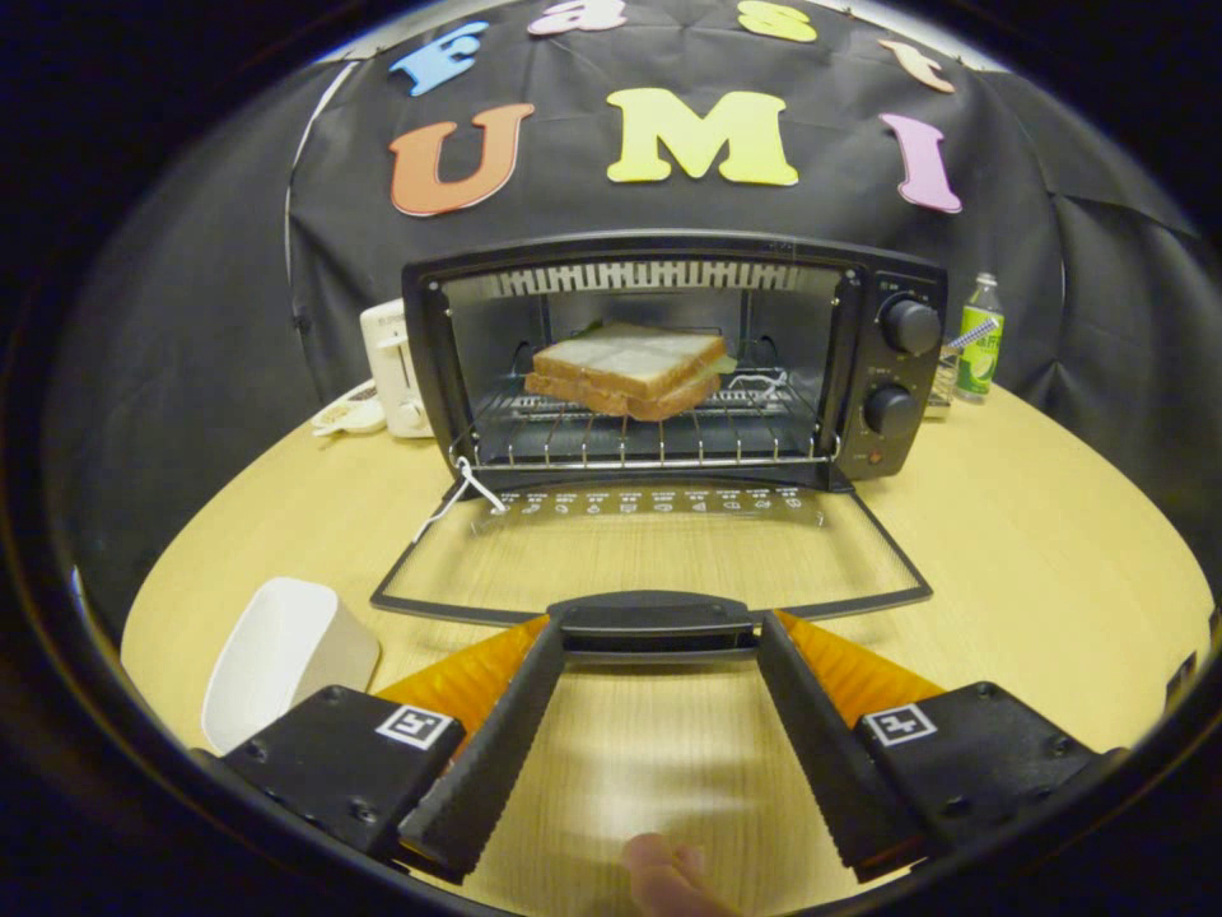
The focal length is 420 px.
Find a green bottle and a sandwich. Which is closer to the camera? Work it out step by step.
Green bottle: at (985, 348), depth ≈ 38.1 cm
Sandwich: at (626, 371), depth ≈ 23.8 cm
Depths: 23.8 < 38.1
Closer: sandwich
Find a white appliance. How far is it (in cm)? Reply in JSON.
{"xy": [395, 371], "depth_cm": 31.0}
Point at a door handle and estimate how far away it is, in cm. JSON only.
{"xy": [652, 624], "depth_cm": 14.7}
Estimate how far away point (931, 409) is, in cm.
37.7
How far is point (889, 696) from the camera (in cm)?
8.0
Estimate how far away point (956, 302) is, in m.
0.613
